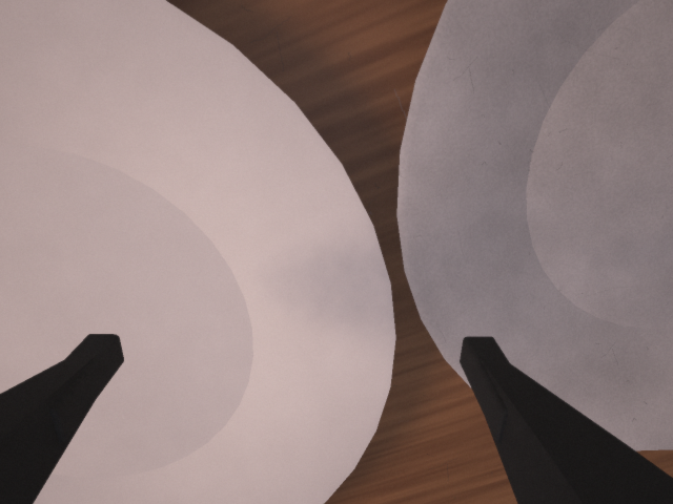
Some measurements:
Which has more distance from the camera: the spot at 16,365 or the spot at 255,195? -> The spot at 16,365, it's more distant.
Which is farther out, the spot at 457,93 or the spot at 546,276? -> The spot at 546,276, I'd say.
Quick sanity check: the plate @ 183,260 more than 300 mm out from the camera? Write 1 for yes and 0 for no. -> 0
For the spot at 481,470 and the spot at 216,306, which is farther from the camera? -> It would be the spot at 481,470.
The plate @ 183,260 to the spot at 16,365, how far? -> roughly 87 mm
Give me the range from the camera to the spot at 177,70. -> That's 122 mm.
Estimate the real-world distance between the spot at 216,306 and the spot at 546,276. -> 129 mm
